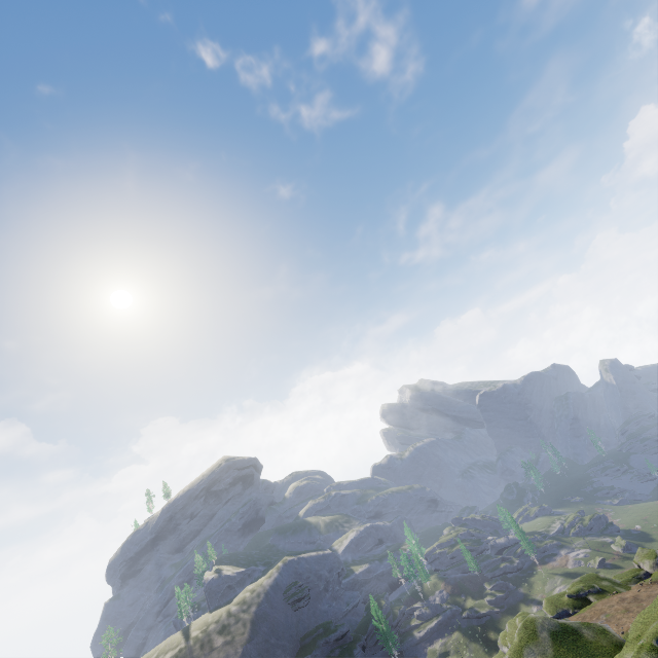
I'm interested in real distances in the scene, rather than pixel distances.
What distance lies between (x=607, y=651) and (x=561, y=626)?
10.2 feet

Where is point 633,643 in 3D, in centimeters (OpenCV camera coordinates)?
(2144, 2209, 2314)

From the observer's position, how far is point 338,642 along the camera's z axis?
256ft

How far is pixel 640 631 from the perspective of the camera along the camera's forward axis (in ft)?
77.1

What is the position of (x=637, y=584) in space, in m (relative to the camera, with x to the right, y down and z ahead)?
(40.12, 33.17, 42.72)

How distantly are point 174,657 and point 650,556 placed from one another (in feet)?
317

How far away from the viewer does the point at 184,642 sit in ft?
260

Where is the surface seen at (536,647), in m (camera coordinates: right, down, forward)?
(17.10, 26.27, 27.16)

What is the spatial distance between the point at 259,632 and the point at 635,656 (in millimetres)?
85985

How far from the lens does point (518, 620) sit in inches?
1727

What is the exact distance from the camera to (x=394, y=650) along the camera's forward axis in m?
78.5

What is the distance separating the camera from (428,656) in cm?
7825

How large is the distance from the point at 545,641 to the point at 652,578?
30.0 meters

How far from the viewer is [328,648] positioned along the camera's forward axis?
77.1 metres

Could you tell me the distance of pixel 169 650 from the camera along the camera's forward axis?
78.4 m

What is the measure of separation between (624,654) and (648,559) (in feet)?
115

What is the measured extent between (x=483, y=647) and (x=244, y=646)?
54.8 m

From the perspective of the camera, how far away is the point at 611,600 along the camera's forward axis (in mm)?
40062
